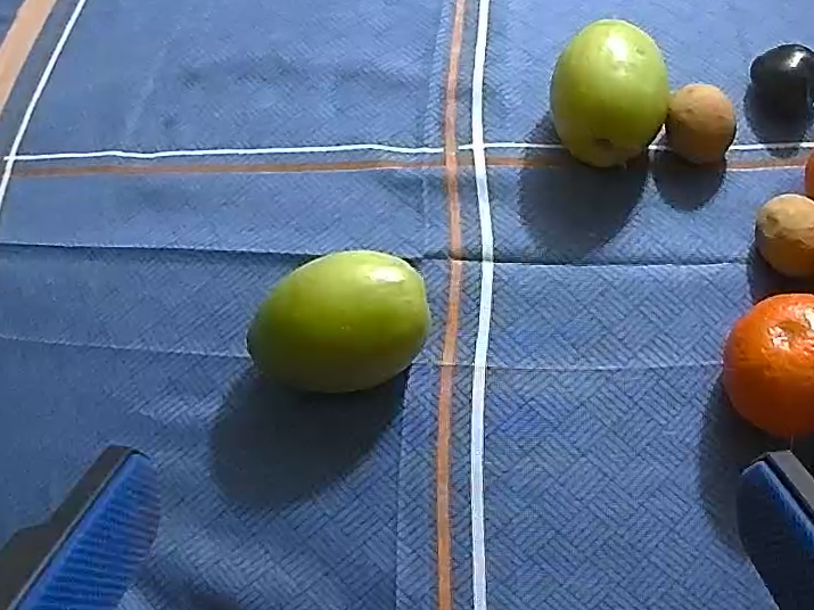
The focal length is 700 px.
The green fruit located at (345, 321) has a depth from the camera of 18.0 cm.
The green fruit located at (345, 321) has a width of 4.9 cm.
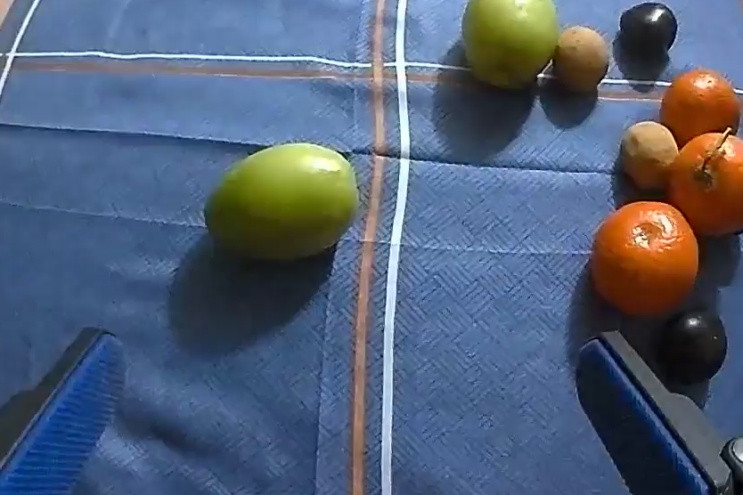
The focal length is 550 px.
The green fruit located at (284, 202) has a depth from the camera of 17.0 cm.
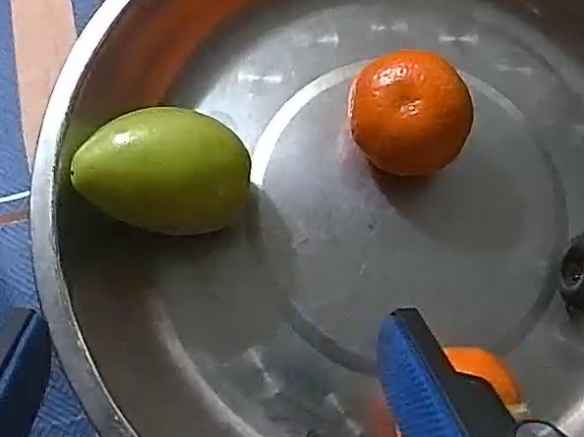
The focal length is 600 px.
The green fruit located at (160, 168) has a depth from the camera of 16.3 cm.
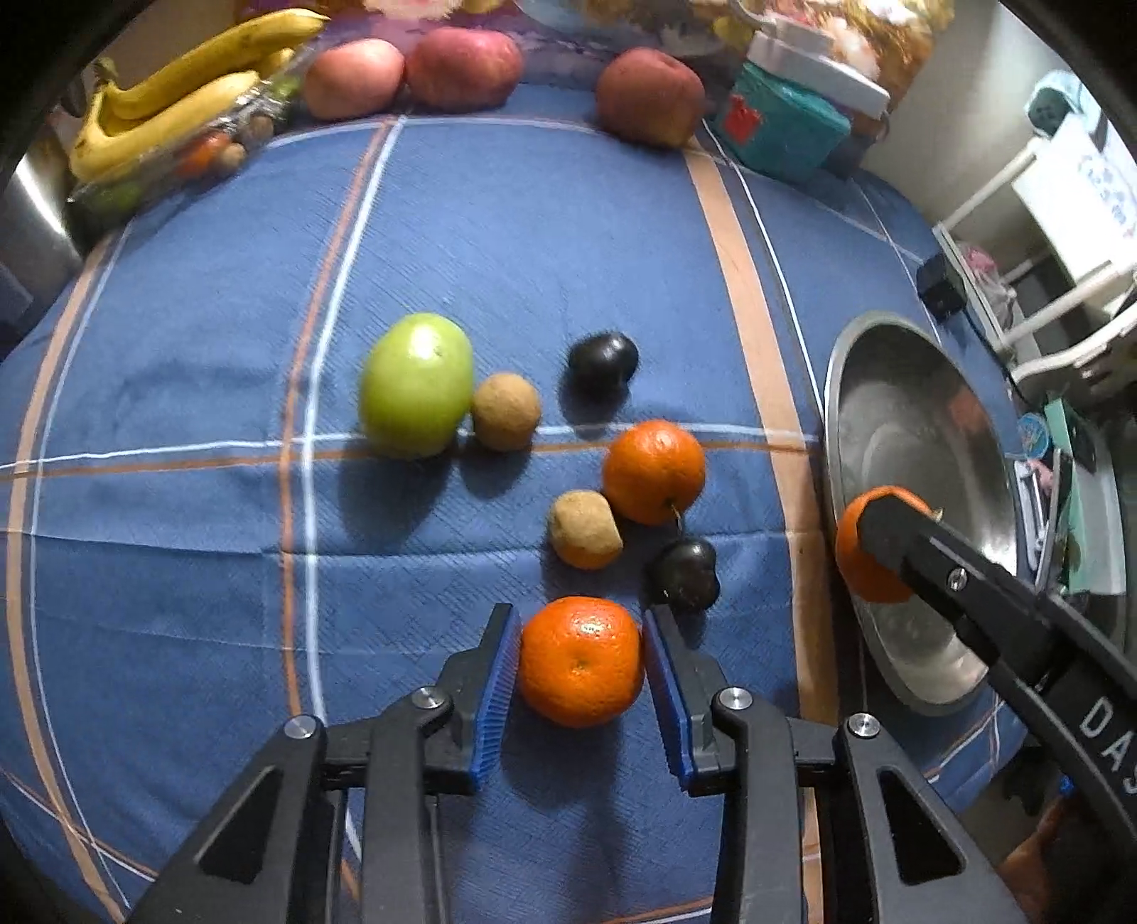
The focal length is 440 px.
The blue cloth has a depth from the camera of 12.1 cm.
